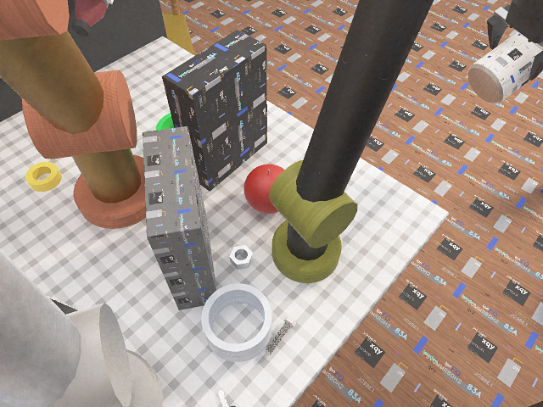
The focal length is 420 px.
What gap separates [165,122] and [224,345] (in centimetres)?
44.1

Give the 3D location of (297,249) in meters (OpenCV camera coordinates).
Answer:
(0.038, 0.068, 0.621)

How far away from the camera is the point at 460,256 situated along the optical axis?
4.973 ft

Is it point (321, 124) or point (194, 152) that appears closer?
point (321, 124)

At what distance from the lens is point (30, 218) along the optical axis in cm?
72.0

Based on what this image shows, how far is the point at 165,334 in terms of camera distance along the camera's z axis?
1.981 ft

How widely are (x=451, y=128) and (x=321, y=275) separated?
5.017 ft

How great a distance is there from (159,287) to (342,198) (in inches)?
12.36

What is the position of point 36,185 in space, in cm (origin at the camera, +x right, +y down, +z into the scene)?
(-40.9, -3.2, 73.9)

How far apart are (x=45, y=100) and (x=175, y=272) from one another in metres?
0.25

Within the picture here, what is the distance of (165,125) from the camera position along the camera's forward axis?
0.80 meters

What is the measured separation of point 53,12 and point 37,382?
294mm

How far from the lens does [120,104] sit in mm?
556

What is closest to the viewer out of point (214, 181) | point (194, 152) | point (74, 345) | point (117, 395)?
point (74, 345)

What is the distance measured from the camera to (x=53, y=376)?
0.34 metres

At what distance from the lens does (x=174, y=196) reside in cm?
49.2

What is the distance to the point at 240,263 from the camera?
0.65m

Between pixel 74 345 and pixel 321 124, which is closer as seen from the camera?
pixel 74 345

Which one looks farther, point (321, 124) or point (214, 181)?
point (214, 181)

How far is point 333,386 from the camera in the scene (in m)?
1.25

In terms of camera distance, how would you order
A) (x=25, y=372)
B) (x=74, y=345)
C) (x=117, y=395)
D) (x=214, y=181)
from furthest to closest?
(x=214, y=181), (x=117, y=395), (x=74, y=345), (x=25, y=372)

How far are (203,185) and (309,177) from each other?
297 mm

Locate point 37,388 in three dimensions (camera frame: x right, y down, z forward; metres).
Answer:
(-0.184, 0.146, 0.333)
